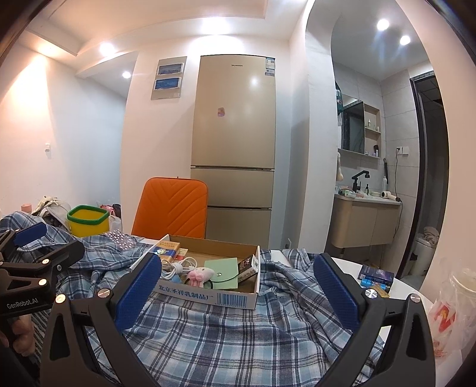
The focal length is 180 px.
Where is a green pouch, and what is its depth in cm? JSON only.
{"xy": [225, 278], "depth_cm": 31.0}
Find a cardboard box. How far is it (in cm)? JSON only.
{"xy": [204, 250], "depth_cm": 44.9}
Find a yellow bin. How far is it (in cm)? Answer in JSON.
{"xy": [88, 221], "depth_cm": 37.0}
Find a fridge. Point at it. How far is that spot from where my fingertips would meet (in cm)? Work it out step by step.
Where the fingertips would meet: pixel (239, 251), depth: about 12.9 cm
Fridge: pixel (233, 135), depth: about 106.0 cm
Ahead = object depth - fingertip depth = 106.0 - 12.9 = 93.1 cm
Right of the fingertips: about -2.5 cm
Down from the fingertips: about -43.5 cm
Distance = sqrt(ahead^2 + right^2 + down^2) = sqrt(93.1^2 + (-2.5)^2 + (-43.5)^2) = 102.8 cm
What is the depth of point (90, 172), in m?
2.32
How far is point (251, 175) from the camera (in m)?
1.10
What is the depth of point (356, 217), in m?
1.21
